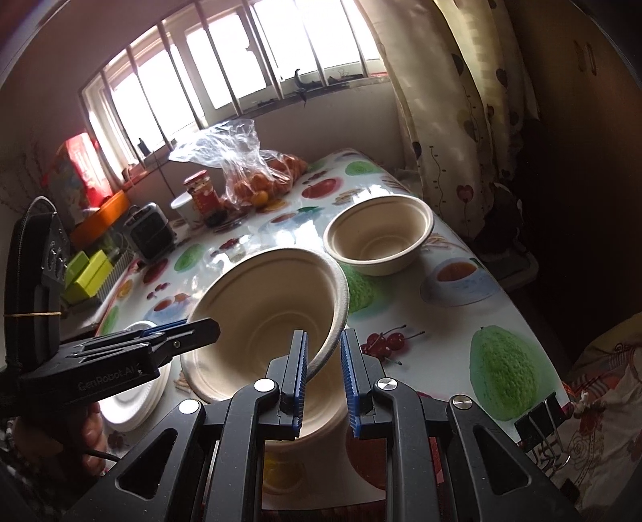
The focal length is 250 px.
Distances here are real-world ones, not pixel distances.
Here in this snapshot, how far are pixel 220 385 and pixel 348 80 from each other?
2.772 ft

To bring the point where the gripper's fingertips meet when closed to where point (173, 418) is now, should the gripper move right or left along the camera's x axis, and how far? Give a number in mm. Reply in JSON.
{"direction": "left", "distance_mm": 46}

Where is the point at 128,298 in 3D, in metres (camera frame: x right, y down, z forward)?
(-0.458, 0.061, 0.457)

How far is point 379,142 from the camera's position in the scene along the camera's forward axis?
71.2 centimetres

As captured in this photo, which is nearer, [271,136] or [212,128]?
[212,128]

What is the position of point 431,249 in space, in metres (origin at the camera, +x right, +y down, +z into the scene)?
(0.138, -0.030, 0.285)

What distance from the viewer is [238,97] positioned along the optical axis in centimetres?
62.8

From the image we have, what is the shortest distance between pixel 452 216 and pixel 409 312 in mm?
393

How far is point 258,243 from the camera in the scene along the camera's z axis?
1.419 feet

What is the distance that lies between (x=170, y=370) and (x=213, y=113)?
2.655 ft

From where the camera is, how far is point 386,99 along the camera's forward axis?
0.622m

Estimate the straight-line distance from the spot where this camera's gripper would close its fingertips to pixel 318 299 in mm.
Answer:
55

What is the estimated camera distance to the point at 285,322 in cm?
19.8

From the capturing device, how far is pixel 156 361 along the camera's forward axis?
0.106 metres

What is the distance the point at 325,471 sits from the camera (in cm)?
15.0

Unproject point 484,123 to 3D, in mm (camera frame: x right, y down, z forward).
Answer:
(387, -354, 408)

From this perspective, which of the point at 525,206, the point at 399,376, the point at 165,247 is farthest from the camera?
the point at 525,206

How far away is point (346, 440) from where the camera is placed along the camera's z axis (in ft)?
0.546

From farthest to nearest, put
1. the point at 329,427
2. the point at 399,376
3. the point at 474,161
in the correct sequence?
the point at 474,161, the point at 399,376, the point at 329,427

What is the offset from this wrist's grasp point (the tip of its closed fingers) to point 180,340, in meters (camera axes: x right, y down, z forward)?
(-0.090, 0.006, 0.005)

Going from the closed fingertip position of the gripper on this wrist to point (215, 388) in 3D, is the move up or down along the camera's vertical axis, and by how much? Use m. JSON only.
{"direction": "down", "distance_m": 0.038}

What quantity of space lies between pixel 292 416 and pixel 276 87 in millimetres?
821

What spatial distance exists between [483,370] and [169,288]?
51.0 cm

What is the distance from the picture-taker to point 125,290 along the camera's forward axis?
49.2cm

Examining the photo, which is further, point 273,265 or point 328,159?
point 328,159

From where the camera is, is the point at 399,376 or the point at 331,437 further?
the point at 399,376

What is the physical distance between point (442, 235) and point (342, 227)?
136 mm
